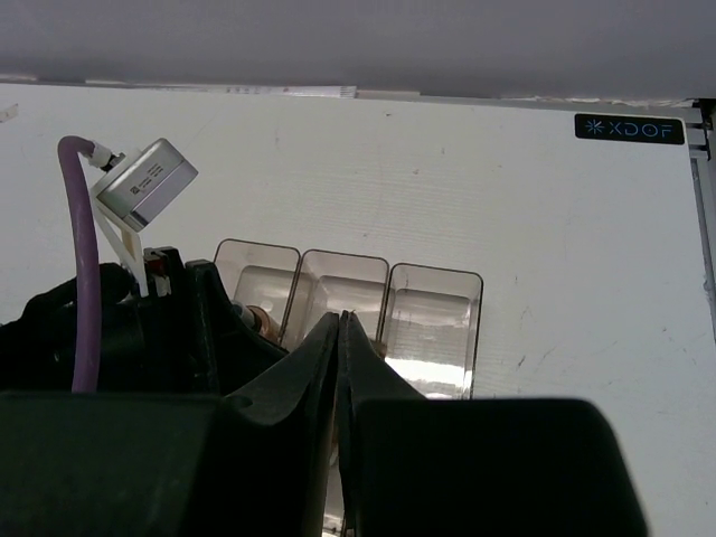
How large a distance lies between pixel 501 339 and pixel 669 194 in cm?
23.4

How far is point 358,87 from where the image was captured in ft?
1.786

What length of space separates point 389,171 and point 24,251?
426 mm

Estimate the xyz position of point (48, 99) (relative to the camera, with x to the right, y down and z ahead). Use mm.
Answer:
(-418, -238, 585)

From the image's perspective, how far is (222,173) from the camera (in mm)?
506

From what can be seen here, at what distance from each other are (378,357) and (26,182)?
0.611 metres

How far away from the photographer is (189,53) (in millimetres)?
534

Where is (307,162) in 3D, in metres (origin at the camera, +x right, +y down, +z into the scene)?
(-0.058, -0.128, 0.498)

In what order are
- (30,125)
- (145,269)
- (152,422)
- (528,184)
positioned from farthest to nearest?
(30,125), (528,184), (145,269), (152,422)

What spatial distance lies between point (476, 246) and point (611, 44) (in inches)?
9.80

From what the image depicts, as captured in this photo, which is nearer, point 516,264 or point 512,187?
point 516,264

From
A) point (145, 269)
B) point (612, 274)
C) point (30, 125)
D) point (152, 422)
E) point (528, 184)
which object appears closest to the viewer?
point (152, 422)

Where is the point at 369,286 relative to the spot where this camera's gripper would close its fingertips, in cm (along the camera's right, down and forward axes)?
(1.7, -0.5, 28.5)

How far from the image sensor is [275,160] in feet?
1.655

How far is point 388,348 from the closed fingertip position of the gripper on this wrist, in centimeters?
26.9

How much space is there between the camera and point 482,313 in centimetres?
41.3

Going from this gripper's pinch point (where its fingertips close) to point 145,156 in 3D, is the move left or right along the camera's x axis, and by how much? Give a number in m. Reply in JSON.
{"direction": "left", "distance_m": 0.093}

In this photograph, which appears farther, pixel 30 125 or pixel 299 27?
pixel 30 125

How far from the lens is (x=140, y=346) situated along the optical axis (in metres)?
0.211

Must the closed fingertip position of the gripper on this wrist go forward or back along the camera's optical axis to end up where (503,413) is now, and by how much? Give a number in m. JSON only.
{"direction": "back", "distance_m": 0.116}

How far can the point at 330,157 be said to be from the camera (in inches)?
19.62

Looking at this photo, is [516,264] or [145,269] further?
[516,264]

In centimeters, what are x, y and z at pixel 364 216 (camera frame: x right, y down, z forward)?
(0.6, -6.2, 46.5)

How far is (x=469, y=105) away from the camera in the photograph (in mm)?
504

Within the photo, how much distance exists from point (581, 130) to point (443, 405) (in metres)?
0.530

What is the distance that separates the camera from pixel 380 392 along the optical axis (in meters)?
0.083

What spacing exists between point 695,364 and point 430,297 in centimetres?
23.6
